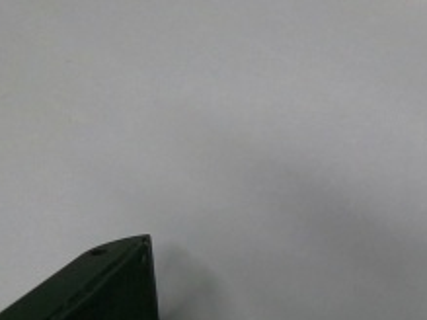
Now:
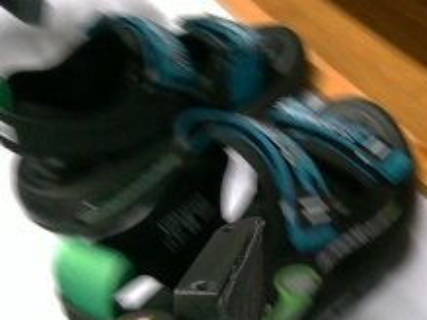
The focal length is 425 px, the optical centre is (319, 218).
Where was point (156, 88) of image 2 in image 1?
out of view
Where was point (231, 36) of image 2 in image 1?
out of view
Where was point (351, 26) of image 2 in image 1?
out of view
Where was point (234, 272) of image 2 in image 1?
on the gripper
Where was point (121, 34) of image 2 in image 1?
out of view
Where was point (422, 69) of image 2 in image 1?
out of view
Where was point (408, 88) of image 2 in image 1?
out of view
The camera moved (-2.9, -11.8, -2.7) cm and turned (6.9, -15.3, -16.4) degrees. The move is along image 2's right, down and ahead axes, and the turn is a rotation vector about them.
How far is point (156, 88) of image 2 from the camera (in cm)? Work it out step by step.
Same point in image 1: out of view, so can't triangulate
Depth by eye ≈ 20.5 cm
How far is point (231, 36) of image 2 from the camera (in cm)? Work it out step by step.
Same point in image 1: out of view, so can't triangulate
Depth by eye ≈ 23.3 cm
